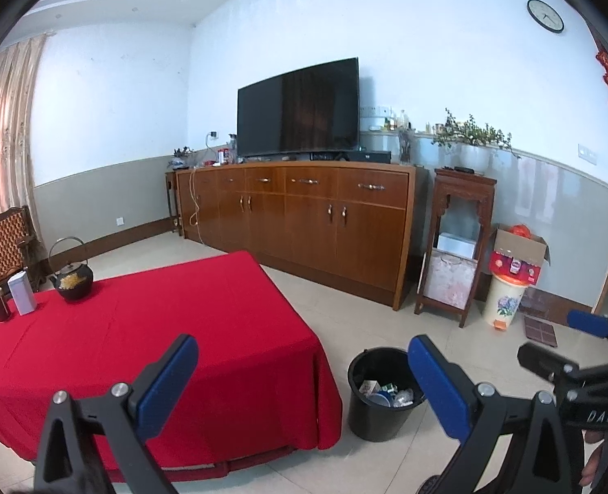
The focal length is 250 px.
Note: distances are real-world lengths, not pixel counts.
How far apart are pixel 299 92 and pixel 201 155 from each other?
1592 millimetres

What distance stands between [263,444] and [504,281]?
1303 millimetres

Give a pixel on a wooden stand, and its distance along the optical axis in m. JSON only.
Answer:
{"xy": [465, 180], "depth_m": 0.931}

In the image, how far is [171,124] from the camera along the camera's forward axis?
8.461 ft

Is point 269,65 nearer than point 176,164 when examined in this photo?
Yes

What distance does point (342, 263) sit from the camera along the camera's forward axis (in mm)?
1432

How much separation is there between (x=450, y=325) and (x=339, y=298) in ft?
2.168

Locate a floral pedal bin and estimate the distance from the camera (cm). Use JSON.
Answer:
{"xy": [506, 299], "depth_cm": 98.6}

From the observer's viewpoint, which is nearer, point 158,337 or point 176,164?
point 158,337

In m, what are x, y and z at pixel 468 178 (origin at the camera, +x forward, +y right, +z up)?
(0.918, 0.740, 0.323)

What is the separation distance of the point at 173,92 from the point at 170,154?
878 mm

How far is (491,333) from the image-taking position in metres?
1.015

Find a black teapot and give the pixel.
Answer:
[73,283]

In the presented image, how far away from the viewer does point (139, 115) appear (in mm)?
2207

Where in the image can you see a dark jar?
[1,305]

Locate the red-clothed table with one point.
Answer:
(153, 354)

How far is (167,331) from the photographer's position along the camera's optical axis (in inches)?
17.16

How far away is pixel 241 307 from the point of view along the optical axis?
53.2cm

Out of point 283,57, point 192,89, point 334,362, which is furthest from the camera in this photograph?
point 192,89

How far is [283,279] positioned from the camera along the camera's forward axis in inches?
65.16

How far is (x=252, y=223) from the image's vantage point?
1.805m

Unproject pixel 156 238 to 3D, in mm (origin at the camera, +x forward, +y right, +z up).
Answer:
(2640, -1786, 135)

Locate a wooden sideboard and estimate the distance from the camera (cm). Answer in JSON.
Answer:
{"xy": [308, 223], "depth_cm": 149.9}
